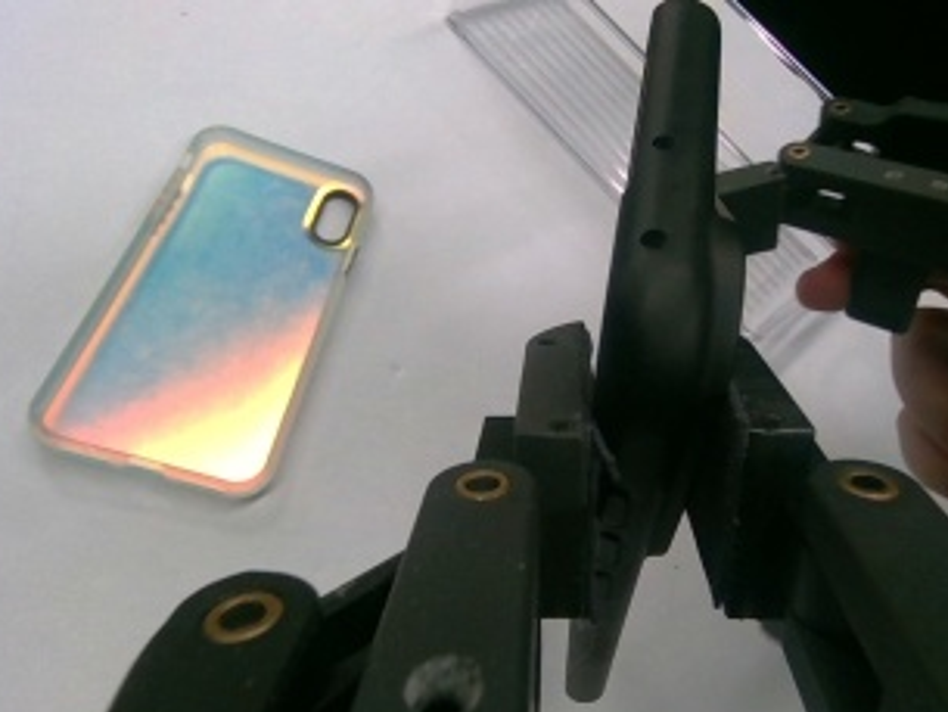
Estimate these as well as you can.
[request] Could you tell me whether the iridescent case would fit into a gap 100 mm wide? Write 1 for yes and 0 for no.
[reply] 1
